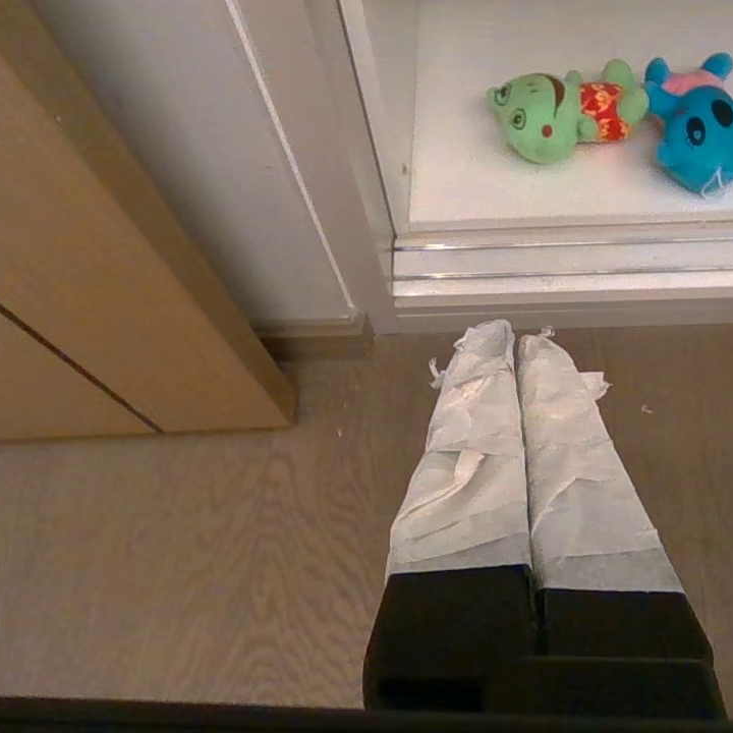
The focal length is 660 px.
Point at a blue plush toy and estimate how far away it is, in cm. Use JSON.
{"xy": [710, 149], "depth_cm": 74.5}
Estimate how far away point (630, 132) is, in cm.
81.5
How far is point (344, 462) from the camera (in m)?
0.785
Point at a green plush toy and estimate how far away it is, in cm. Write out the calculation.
Position in the image: (547, 120)
Endpoints: (503, 131), (640, 84)
Span in pixels = sqrt((640 - 503)^2 + (131 - 84)^2) = 145 px
Physical span: about 18.2 cm
Distance = focal length * physical span / span in pixels = 660 * 18.2 / 145 = 82.8 cm
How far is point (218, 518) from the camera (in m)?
0.768
